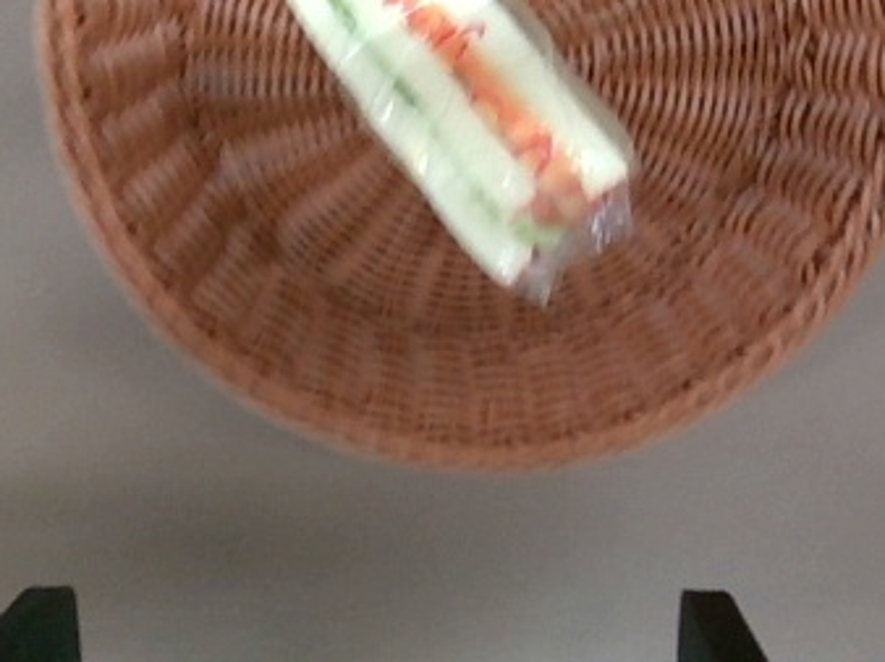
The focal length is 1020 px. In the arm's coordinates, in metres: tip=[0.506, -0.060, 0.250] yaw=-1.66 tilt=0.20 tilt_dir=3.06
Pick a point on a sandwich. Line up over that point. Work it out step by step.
Sandwich: pixel (449, 108)
Where the gripper would land: (424, 191)
Error right in the picture ≈ 0.010 m
Error up in the picture ≈ 0.049 m
Picture right, in the arm's axes = (cos(yaw), sin(yaw)) = (cos(-1.66), sin(-1.66)) = (-0.089, -0.996)
Picture up, in the arm's axes = (-sin(yaw), cos(yaw)) = (0.996, -0.089)
Move = error right × picture right + error up × picture up = 0.010 × (-0.089, -0.996) + 0.049 × (0.996, -0.089) = (0.048, -0.014) m
Goal = tip + move = (0.506, -0.060) + (0.048, -0.014) = (0.554, -0.074) m
Distance to move = √(0.048² + (-0.014)²) = 0.050 m
Already lined up (within 0.02 m)? 0.050 ≥ 0.02, so no
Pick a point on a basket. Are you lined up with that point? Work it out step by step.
Basket: pixel (142, 236)
Where the gripper would land: (424, 191)
Error right in the picture ≈ -0.098 m
Error up in the picture ≈ -0.006 m
Picture right, in the arm's axes = (cos(yaw), sin(yaw)) = (cos(-1.66), sin(-1.66)) = (-0.089, -0.996)
Picture up, in the arm's axes = (-sin(yaw), cos(yaw)) = (0.996, -0.089)
Move = error right × picture right + error up × picture up = -0.098 × (-0.089, -0.996) + (-0.006) × (0.996, -0.089) = (0.003, 0.098) m
Goal = tip + move = (0.506, -0.060) + (0.003, 0.098) = (0.509, 0.038) m
Distance to move = √(0.003² + 0.098²) = 0.098 m
Lined up (within 0.02 m)? 0.098 ≥ 0.02, so no
